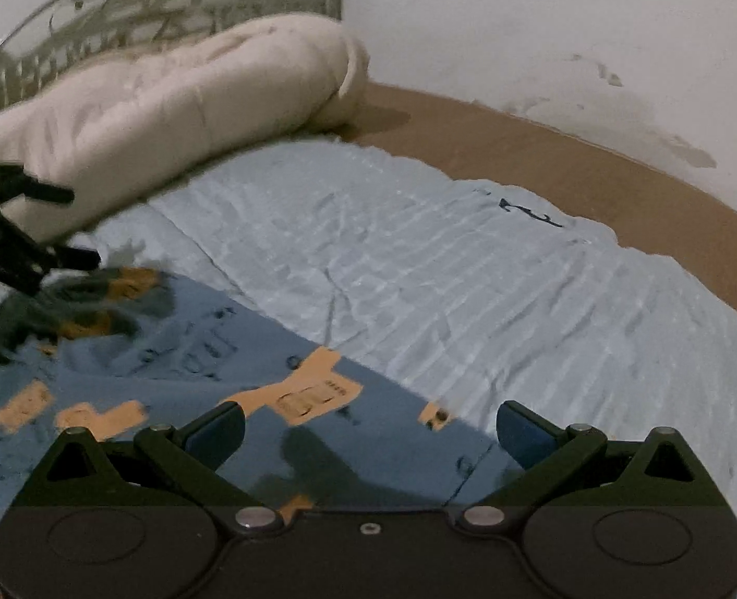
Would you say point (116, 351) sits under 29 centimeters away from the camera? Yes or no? Yes
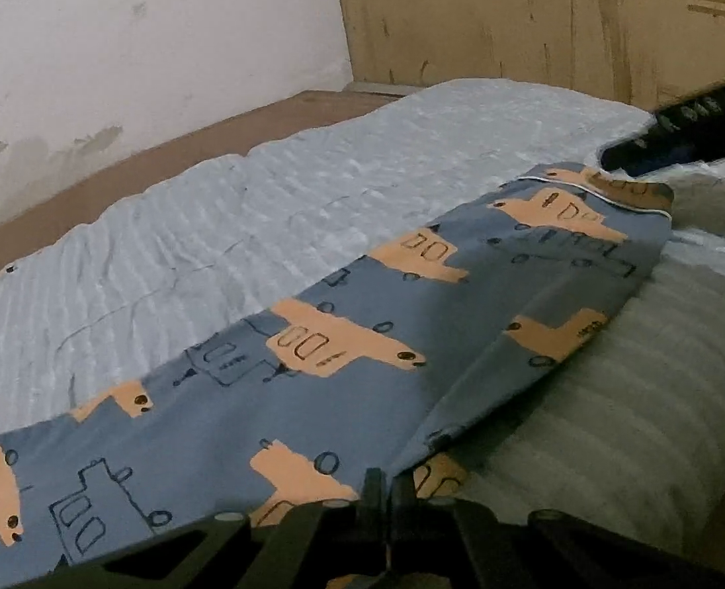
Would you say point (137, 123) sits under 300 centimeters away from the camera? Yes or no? Yes
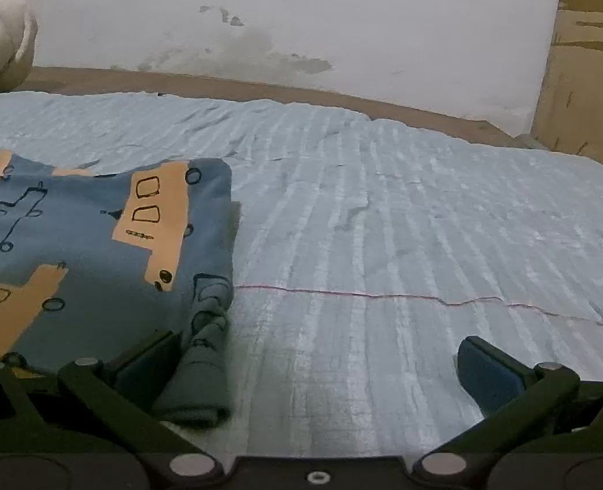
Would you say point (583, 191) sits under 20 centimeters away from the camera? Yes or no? No
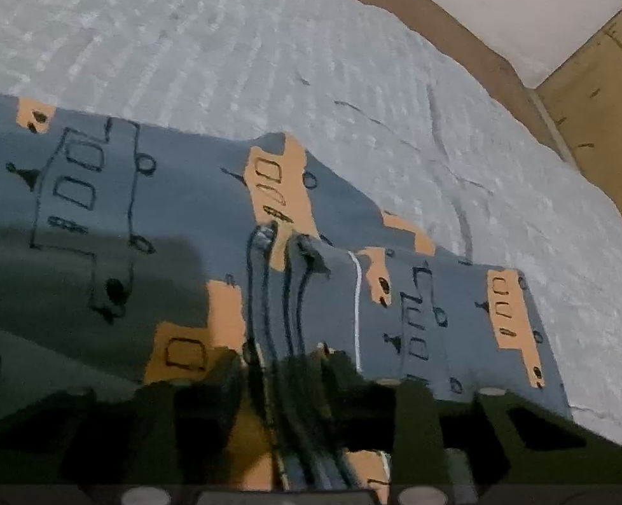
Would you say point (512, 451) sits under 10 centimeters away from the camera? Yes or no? Yes
